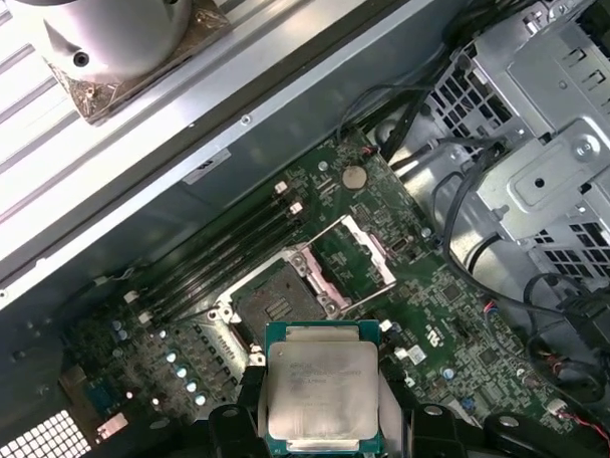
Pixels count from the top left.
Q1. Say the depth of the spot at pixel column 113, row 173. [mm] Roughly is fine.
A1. 356

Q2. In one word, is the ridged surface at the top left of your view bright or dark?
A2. Bright

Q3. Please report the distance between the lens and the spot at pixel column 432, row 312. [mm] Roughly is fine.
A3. 324

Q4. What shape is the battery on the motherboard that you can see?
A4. It is round and flat, like a coin.

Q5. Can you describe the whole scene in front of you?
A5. I'm looking down into an open metal computer case with a green motherboard inside, and a processor is held between my gripper fingers. On the board there is a CPU socket with its metal frame swung open, next to long dark memory slots. Cables and perforated metal panels are on the right, and a rounded grey object is at the top left.

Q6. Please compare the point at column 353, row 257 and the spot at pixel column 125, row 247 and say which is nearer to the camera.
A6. spot at pixel column 125, row 247

